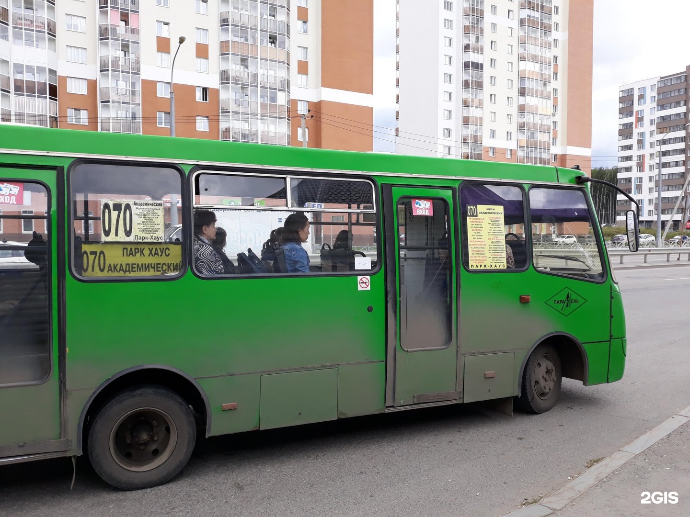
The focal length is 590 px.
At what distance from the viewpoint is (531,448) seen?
5.27 metres

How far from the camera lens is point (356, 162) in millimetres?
5266

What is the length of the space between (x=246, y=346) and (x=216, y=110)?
44.7 m

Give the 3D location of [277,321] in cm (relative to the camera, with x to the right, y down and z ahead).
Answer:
(-55, 51, 479)

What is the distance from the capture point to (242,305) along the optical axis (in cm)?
467

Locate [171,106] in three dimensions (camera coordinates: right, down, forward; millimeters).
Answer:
(-6808, -5982, 22984)

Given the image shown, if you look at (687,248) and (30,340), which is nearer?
(30,340)

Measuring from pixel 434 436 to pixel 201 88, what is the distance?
44.9 metres

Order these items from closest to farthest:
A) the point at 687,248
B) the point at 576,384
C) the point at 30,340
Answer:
the point at 30,340 < the point at 576,384 < the point at 687,248

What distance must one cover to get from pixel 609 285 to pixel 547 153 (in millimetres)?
74502

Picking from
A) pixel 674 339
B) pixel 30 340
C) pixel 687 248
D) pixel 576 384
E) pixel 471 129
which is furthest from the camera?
pixel 471 129

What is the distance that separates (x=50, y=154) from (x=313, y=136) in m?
48.3

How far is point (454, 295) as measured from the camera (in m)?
5.64

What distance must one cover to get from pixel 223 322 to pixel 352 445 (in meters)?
1.74

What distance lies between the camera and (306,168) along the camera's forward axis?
5000 millimetres

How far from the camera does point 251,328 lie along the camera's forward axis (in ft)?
15.4

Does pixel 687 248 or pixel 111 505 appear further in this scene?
pixel 687 248

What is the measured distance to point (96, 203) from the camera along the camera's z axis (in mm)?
4246

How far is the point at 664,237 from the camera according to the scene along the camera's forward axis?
5812cm

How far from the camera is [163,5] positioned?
44.2 metres

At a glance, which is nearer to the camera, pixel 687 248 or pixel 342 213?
pixel 342 213

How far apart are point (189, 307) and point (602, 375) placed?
15.0 feet

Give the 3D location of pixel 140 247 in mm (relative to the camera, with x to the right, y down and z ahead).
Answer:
(-1525, -80, 4375)
